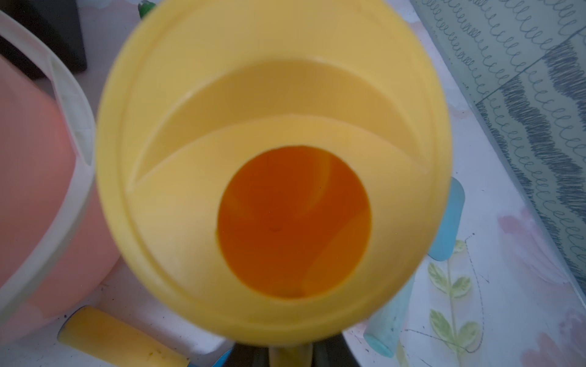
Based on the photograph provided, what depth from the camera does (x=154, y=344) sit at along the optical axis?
6.87 inches

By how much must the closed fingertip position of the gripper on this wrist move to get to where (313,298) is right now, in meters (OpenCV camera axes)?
(0.007, -0.020, -0.039)

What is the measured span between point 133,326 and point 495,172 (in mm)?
459

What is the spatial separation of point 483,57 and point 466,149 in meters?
0.185

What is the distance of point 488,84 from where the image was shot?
35.1 centimetres

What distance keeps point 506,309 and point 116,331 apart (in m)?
0.392

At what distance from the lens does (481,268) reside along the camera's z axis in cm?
24.1

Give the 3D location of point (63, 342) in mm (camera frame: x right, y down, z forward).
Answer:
(-179, 121, 163)

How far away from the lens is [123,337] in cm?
16.9

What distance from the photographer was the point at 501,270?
0.244 metres

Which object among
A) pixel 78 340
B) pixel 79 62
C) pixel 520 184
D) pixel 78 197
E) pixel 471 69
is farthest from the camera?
pixel 471 69

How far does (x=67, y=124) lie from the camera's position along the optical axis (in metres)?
0.118

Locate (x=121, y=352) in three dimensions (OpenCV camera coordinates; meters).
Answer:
(-0.134, 0.130, 0.165)

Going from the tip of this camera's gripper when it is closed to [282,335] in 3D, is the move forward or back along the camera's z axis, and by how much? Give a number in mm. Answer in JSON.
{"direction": "back", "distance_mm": 41}

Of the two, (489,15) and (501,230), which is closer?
(501,230)

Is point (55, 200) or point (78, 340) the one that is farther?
point (78, 340)

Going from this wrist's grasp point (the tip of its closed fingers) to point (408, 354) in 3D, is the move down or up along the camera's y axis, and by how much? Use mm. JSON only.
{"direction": "down", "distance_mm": 114}

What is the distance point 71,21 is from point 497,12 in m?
0.592

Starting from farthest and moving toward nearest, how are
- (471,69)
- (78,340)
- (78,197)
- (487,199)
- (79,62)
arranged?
(471,69) → (487,199) → (79,62) → (78,340) → (78,197)

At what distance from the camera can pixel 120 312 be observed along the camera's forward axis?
0.189 metres

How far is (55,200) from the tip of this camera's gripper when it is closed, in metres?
0.129

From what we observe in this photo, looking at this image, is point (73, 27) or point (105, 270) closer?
point (105, 270)

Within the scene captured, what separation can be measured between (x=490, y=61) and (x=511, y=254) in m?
0.290

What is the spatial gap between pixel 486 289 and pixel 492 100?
295 millimetres

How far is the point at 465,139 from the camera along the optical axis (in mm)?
294

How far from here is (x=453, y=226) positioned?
23.8 cm

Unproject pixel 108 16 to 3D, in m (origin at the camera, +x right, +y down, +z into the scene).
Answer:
(-0.246, -0.208, 0.280)
